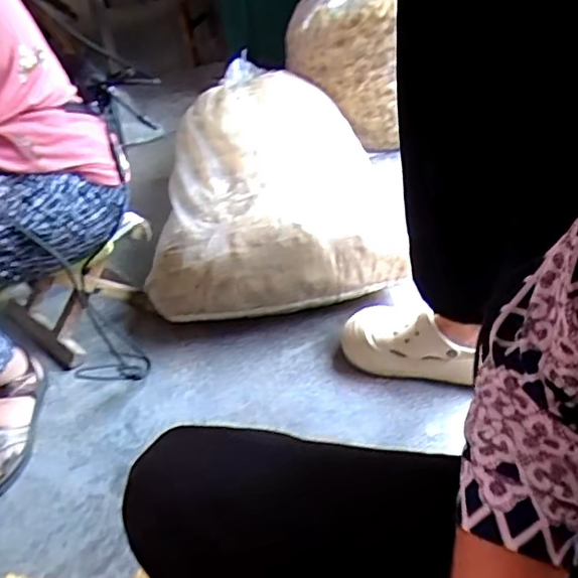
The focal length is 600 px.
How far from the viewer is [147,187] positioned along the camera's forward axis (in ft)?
4.226

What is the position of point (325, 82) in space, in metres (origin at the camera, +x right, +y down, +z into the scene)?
(0.087, -0.492, 1.436)

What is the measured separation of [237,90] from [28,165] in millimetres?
637

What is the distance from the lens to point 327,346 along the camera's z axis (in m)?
1.007

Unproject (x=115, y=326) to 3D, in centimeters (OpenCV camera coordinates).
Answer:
(-31.2, 6.8, 108.4)

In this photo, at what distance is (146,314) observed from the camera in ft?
3.639

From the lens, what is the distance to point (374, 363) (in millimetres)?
939

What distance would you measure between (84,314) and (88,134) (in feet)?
1.128

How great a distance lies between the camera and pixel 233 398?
926 mm

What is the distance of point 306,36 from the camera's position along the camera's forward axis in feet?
4.670

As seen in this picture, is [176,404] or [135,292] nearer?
[176,404]

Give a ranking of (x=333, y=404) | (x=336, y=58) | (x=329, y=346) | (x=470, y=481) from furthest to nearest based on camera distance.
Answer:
(x=336, y=58) → (x=329, y=346) → (x=333, y=404) → (x=470, y=481)

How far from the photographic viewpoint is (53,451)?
885mm

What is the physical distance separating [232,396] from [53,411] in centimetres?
27.9

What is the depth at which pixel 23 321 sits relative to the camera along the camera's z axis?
1.061 meters

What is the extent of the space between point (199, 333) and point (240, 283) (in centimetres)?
13.3

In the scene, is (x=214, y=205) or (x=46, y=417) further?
(x=214, y=205)

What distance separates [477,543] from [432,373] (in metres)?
0.636

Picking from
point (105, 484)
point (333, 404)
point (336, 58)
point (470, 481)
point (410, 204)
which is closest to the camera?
point (470, 481)

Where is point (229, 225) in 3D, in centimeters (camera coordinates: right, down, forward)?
(-9.8, -10.5, 98.8)

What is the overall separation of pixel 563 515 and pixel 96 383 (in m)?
0.791

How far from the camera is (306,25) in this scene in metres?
1.413
